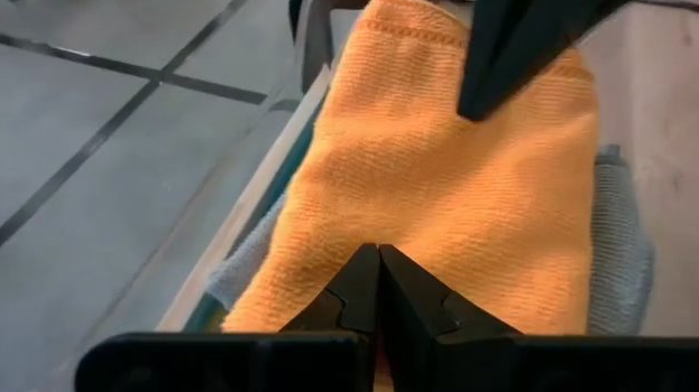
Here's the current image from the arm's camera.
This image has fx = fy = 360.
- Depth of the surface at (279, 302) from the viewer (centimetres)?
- Approximately 9.6 cm.
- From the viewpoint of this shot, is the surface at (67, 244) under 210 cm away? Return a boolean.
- true
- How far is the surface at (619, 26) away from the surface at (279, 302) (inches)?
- I get 14.1 in.
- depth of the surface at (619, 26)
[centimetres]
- 29.9 cm, roughly.
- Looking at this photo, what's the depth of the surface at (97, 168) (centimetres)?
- The surface at (97, 168) sits about 151.7 cm away.
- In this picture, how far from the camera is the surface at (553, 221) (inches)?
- About 4.6 in from the camera.
